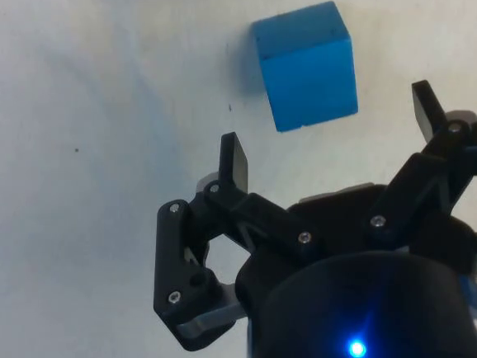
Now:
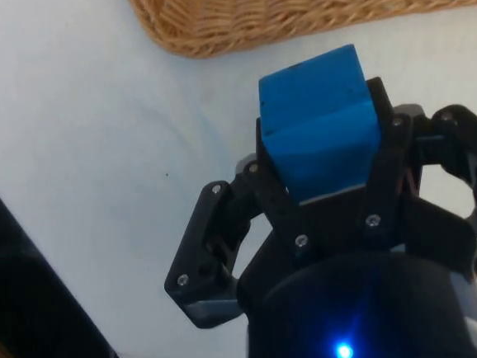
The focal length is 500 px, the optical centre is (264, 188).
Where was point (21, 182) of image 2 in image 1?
out of view
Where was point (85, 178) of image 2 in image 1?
out of view
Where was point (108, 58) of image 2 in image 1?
out of view
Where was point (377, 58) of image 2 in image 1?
[379, 14]
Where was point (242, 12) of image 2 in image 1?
out of view
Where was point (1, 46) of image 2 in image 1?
out of view
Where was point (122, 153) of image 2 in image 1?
[15, 114]
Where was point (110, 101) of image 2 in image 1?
[2, 38]
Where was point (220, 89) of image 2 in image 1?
[168, 35]
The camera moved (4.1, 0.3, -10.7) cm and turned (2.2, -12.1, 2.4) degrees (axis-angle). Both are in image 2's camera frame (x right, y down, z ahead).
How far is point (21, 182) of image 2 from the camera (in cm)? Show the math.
In image 1: out of view, so can't triangulate
Depth ≈ 49.8 cm
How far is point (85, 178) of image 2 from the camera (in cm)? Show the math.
In image 1: out of view, so can't triangulate
Depth ≈ 49.1 cm
